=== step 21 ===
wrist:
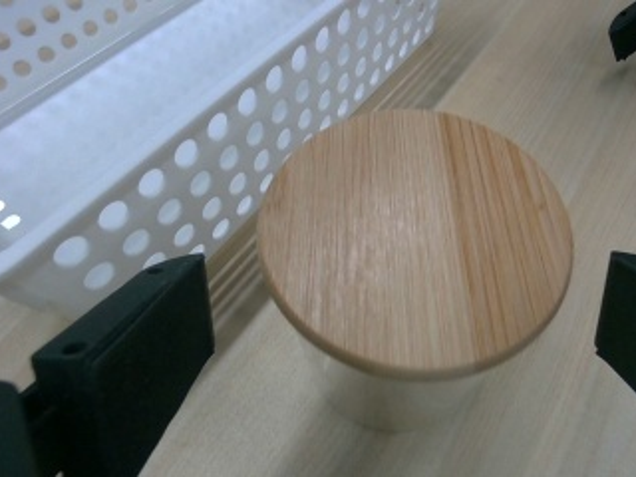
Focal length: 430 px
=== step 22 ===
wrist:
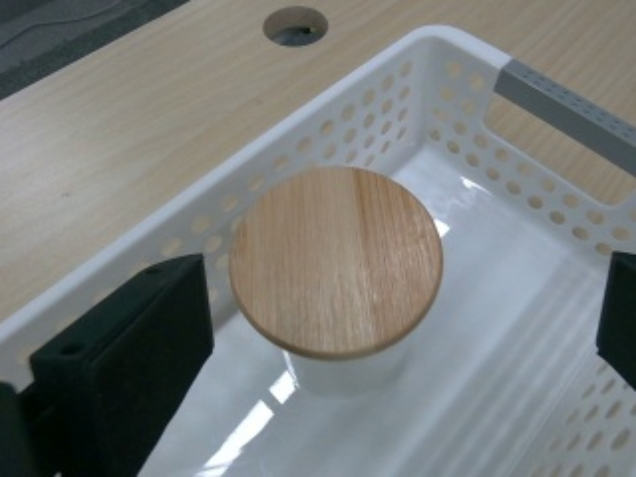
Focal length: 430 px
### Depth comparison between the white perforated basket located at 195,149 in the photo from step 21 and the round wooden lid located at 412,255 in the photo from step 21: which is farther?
The white perforated basket.

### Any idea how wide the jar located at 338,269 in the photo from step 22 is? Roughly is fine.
0.07 m.

